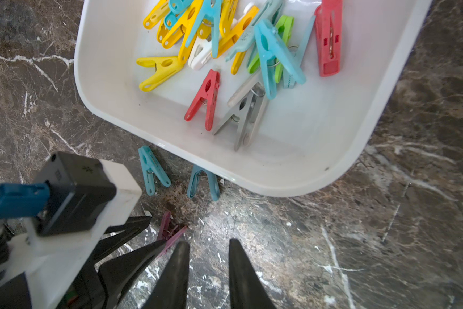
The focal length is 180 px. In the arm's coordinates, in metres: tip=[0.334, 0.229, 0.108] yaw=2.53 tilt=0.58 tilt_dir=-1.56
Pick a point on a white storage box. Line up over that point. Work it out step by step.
White storage box: pixel (321, 117)
Spot straight below the gripper: (242, 201)
Error right in the image: about 0.069 m
Error up in the image: about 0.076 m
Image right, in the arm's axes = (cos(yaw), sin(yaw)) = (cos(2.53), sin(2.53)) = (-0.819, 0.574)
Image up, in the arm's axes = (-sin(yaw), cos(yaw)) = (-0.574, -0.819)
Move = error right * image right + error up * image up = 0.069 * (-0.819, 0.574) + 0.076 * (-0.574, -0.819) = (-0.100, -0.023) m
New position = tip + move = (0.334, 0.229) + (-0.100, -0.023) = (0.234, 0.206) m
Length of the move = sqrt((-0.100)^2 + (-0.023)^2) = 0.103 m
Already lined up (within 0.02 m)? 0.103 >= 0.02, so no
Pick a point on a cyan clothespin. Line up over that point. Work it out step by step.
Cyan clothespin: pixel (151, 167)
Spot straight below the gripper: (242, 201)
Error right in the image: about -0.105 m
Error up in the image: about 0.030 m
Image right, in the arm's axes = (cos(yaw), sin(yaw)) = (cos(2.53), sin(2.53)) = (-0.819, 0.574)
Image up, in the arm's axes = (-sin(yaw), cos(yaw)) = (-0.574, -0.819)
Move = error right * image right + error up * image up = -0.105 * (-0.819, 0.574) + 0.030 * (-0.574, -0.819) = (0.069, -0.085) m
New position = tip + move = (0.334, 0.229) + (0.069, -0.085) = (0.403, 0.144) m
Length of the move = sqrt(0.069^2 + (-0.085)^2) = 0.109 m
Already lined up (within 0.02 m)? 0.109 >= 0.02, so no
